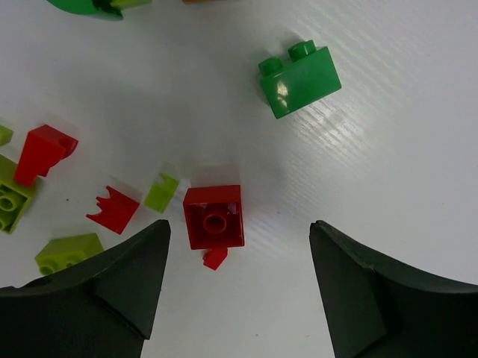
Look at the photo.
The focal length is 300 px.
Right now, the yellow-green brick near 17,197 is 0.123 m from the gripper tips.
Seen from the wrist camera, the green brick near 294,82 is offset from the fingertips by 0.025 m to the right.
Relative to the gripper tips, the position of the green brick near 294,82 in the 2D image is higher.
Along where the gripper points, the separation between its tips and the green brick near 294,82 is 0.035 m.
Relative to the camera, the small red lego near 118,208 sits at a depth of 0.171 m.
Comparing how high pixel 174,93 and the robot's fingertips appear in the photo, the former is higher.
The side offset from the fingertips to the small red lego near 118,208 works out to 0.071 m to the left.
